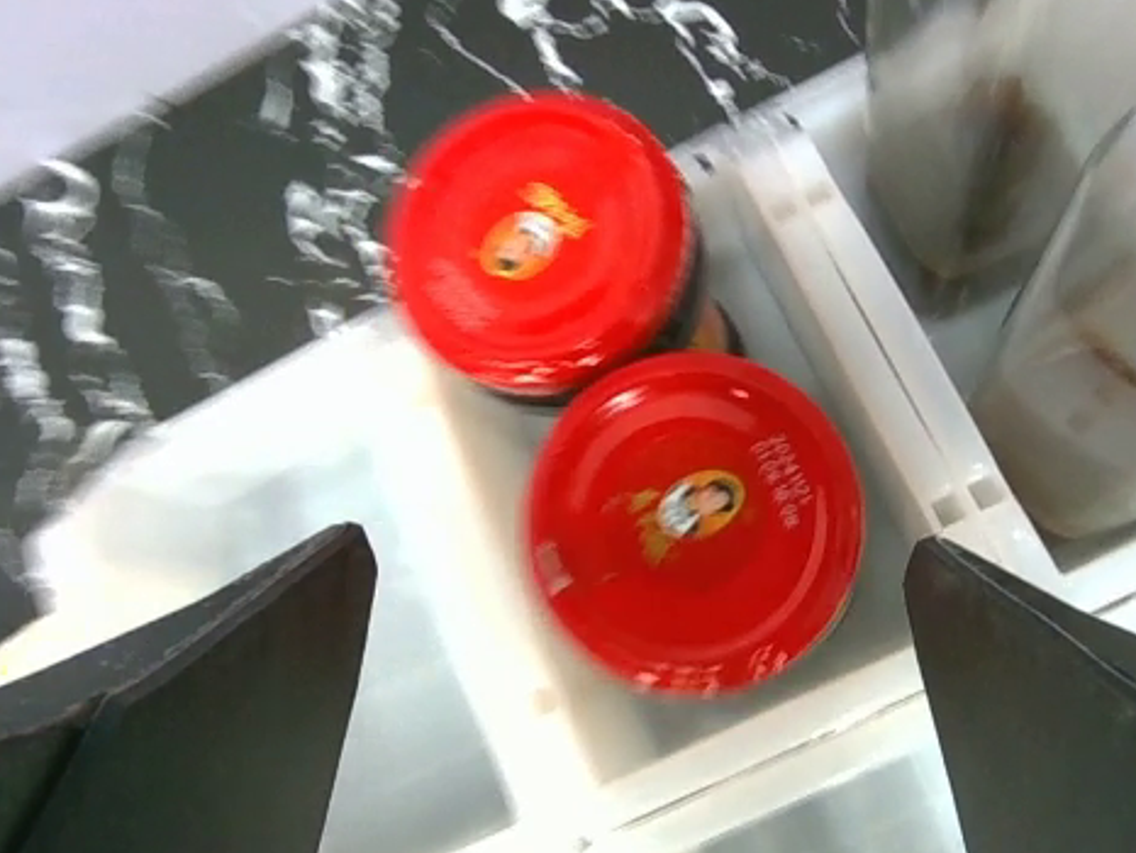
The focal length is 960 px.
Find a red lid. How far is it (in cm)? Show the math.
Position in the image: (693, 498)
Opposite edges: (575, 402), (813, 639)
Size in the image = sqrt((813 - 575)^2 + (639 - 402)^2) = 336 px
True size: about 6.4 cm
Depth = focal length * true size / size in the image = 960 * 6.4 / 336 = 18.3 cm
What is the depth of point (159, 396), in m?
0.37
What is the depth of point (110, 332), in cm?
38.5
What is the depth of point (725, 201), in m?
0.29
